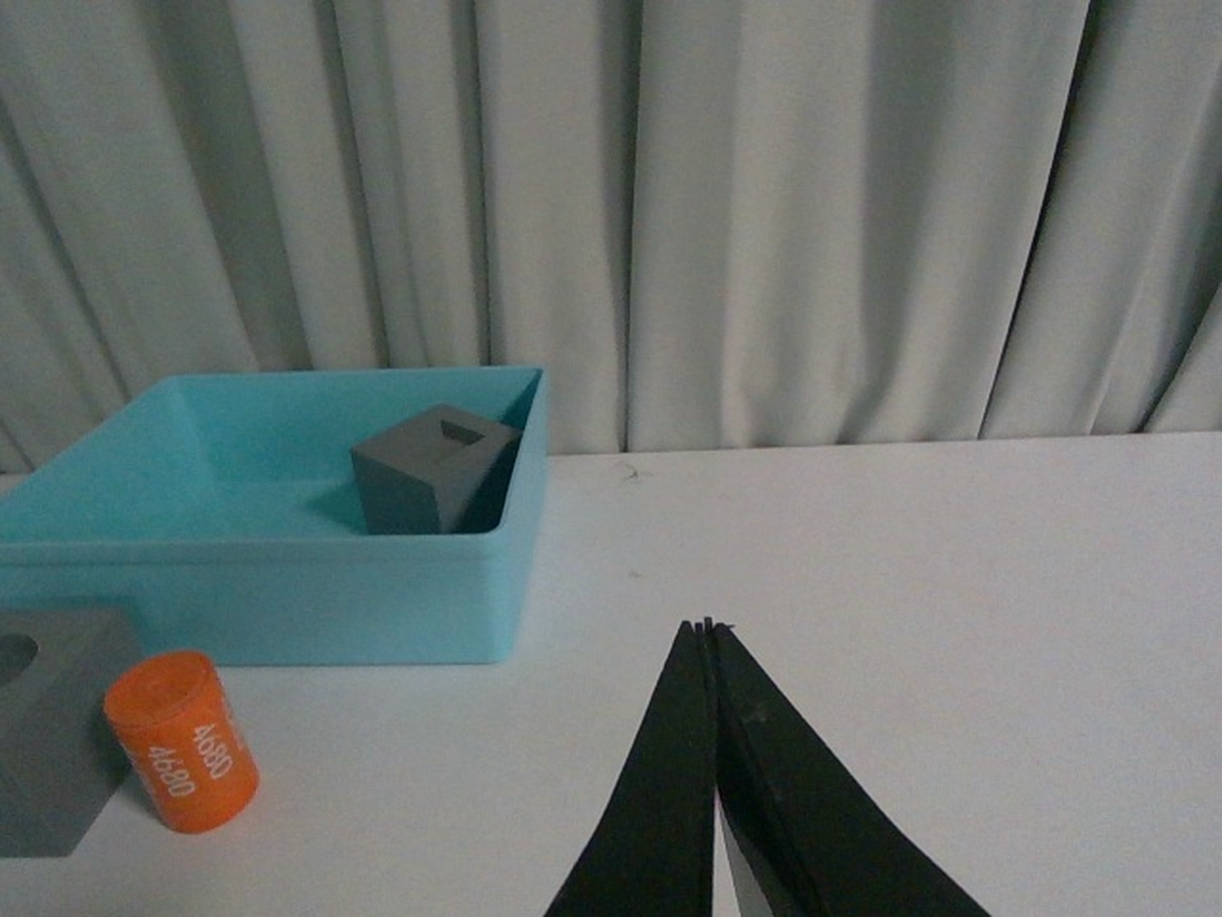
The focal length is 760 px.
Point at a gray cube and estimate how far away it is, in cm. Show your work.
Pixel: (62, 658)
Opposite edges: (70, 610), (70, 853)
Apparent size = 853 - 610 = 243 px
Real size ≈ 12.1 cm
Distance = focal length * real size / apparent size = 760 * 12.1 / 243 = 37.8 cm
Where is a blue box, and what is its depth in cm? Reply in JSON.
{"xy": [201, 514], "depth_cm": 63.1}
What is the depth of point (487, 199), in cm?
56.3
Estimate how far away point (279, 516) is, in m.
0.624
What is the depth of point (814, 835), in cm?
6.4
